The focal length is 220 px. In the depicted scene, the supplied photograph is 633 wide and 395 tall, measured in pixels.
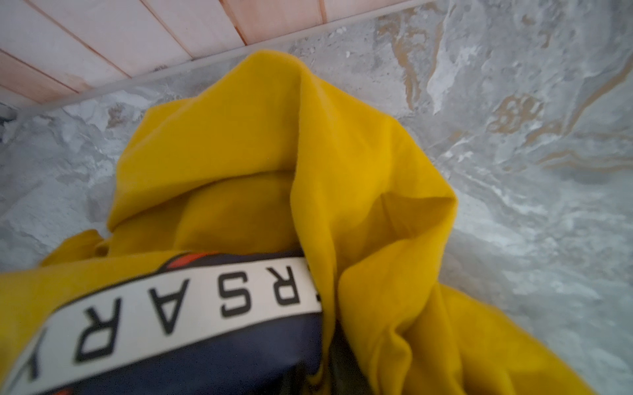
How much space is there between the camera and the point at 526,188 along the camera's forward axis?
0.103m

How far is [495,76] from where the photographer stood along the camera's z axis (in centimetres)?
11.3

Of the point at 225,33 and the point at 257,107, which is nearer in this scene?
the point at 257,107

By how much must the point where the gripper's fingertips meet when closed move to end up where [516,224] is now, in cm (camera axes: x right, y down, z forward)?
(9.6, -4.2, 0.8)

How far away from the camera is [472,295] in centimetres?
10.2

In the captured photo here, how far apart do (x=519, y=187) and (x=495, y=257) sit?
3.3 centimetres

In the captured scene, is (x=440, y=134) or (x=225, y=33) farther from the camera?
(x=225, y=33)

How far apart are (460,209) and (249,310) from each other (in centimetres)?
10.5

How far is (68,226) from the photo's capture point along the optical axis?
0.558 feet

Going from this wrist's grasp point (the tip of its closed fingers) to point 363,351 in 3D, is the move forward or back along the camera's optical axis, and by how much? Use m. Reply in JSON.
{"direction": "back", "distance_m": 0.032}

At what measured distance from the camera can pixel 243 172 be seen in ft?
0.305

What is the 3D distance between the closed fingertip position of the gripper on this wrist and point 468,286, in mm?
76

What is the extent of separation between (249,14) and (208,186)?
131 millimetres

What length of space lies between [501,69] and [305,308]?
0.143m

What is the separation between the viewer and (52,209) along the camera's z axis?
0.177 metres

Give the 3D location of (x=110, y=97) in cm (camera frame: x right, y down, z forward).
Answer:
(-16.1, -7.9, 17.8)

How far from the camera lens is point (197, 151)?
93 millimetres

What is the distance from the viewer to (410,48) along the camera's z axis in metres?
0.125

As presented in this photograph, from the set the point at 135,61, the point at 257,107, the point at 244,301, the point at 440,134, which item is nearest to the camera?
the point at 244,301

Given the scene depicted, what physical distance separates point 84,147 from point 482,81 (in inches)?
10.98

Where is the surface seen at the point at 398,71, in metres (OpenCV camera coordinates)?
(0.049, -0.069, 0.125)

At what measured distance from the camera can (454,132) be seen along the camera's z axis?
11.3 cm

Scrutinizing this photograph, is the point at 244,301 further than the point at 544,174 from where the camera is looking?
No

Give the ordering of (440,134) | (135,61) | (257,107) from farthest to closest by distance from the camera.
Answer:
(135,61) → (440,134) → (257,107)

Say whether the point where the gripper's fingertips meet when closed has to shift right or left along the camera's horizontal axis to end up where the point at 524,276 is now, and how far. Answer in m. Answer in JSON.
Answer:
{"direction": "right", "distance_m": 0.096}

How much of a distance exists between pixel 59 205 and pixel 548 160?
31.9 centimetres

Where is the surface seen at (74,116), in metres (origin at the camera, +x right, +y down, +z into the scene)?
(-0.199, -0.068, 0.186)
